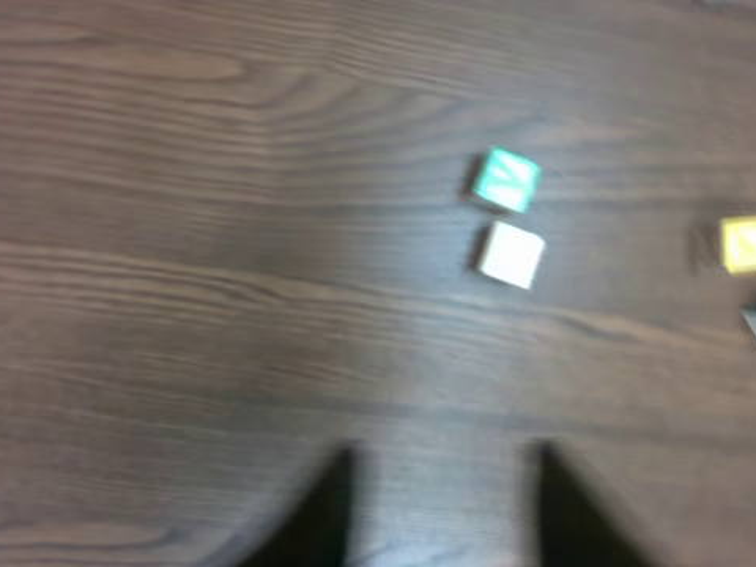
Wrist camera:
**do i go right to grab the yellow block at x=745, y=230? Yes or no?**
yes

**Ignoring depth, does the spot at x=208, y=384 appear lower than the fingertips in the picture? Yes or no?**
no

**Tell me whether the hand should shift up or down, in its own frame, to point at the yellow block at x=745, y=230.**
down

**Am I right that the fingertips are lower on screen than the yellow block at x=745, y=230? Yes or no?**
yes

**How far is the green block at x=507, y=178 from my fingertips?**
8.6 in

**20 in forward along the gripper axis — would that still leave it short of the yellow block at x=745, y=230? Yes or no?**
no

